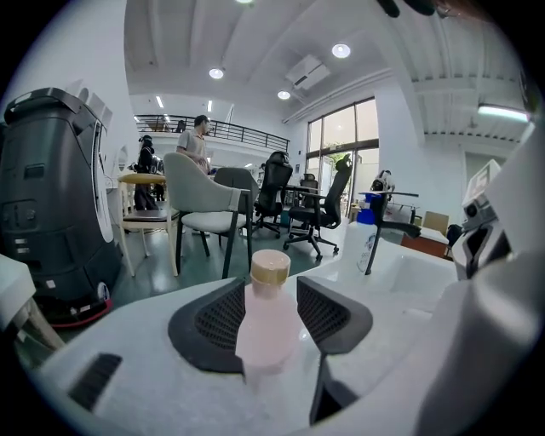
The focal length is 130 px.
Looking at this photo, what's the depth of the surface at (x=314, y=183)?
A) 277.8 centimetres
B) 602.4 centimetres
A
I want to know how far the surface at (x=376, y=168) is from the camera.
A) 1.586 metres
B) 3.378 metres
B
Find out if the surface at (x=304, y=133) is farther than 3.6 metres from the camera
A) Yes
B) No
A
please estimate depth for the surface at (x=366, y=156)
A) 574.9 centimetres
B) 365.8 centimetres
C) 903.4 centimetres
B
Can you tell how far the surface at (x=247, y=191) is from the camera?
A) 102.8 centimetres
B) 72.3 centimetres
B
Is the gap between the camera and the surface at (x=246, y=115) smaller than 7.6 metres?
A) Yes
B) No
A
